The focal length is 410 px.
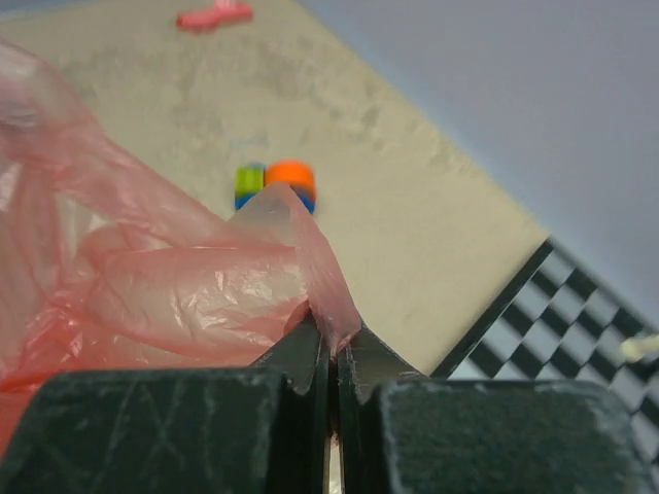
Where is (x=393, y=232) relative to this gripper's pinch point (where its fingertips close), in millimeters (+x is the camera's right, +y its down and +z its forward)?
(74, -45, 374)

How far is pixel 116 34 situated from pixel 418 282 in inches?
21.95

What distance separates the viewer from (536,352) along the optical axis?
46.2 centimetres

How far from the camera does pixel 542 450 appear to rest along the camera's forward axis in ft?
0.098

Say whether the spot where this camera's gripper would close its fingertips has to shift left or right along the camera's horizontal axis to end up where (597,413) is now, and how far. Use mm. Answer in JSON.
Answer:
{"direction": "right", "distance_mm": 22}

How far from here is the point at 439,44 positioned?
0.598 meters

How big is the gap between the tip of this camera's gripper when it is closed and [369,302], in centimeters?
32.4

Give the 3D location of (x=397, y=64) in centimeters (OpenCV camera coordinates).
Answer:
(10.0, -31.4, 66.8)

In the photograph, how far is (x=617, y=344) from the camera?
19.34 inches

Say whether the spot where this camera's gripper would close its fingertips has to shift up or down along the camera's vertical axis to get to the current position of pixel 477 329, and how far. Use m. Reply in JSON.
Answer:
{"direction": "down", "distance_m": 0.070}

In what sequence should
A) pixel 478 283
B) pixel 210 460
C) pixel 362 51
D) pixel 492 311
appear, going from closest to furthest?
pixel 210 460, pixel 492 311, pixel 478 283, pixel 362 51

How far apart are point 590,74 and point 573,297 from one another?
27.2 cm

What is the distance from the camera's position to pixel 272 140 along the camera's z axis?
551 mm

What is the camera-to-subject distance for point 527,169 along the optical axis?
23.37 inches

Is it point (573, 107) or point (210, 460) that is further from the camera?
point (573, 107)

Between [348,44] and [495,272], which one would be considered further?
[348,44]

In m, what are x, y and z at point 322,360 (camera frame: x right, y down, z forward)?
(-0.003, 0.023, 0.086)

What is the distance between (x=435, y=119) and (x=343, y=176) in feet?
0.682

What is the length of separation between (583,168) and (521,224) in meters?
0.106

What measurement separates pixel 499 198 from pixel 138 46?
0.572 metres

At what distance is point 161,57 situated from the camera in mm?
581

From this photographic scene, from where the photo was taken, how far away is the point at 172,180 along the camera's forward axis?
48.8 centimetres

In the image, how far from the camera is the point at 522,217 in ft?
1.926

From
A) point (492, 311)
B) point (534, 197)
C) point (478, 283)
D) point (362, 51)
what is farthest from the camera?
point (362, 51)

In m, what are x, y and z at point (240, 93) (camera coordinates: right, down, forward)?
(-0.140, -0.230, 0.580)

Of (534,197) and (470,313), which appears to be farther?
(534,197)

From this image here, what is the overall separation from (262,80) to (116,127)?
0.215 metres
